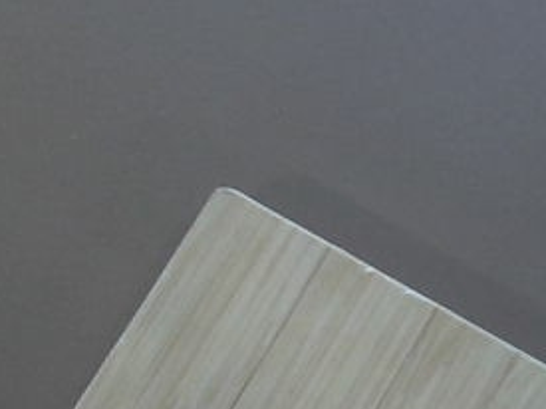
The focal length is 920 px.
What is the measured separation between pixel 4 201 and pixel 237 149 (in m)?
0.066

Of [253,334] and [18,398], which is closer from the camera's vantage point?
[253,334]

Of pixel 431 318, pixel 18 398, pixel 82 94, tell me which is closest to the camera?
pixel 431 318

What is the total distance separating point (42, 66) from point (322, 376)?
0.402 feet

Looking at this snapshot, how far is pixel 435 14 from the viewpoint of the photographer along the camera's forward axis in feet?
0.861

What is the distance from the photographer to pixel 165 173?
259mm

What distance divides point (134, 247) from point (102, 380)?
4.1 centimetres

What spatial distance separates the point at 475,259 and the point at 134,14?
0.120 m

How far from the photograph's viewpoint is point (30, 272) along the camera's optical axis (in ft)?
0.839

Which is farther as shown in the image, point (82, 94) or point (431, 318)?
point (82, 94)

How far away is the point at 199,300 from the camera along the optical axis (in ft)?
0.756

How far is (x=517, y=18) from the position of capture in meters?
0.259

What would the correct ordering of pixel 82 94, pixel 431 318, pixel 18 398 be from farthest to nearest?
pixel 82 94 → pixel 18 398 → pixel 431 318

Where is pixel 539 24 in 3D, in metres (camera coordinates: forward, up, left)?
(0.258, 0.050, -0.074)

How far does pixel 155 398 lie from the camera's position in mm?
225

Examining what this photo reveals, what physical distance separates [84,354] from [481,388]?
0.344ft

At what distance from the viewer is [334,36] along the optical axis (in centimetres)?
26.4

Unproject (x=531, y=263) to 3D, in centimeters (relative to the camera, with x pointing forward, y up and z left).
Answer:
(23.9, -1.5, -6.8)

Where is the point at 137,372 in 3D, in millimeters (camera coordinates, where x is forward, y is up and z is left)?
(227, -41, 33)

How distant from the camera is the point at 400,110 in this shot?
25.6cm

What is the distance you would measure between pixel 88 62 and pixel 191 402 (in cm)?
10.5

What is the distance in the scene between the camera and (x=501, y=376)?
0.708 feet
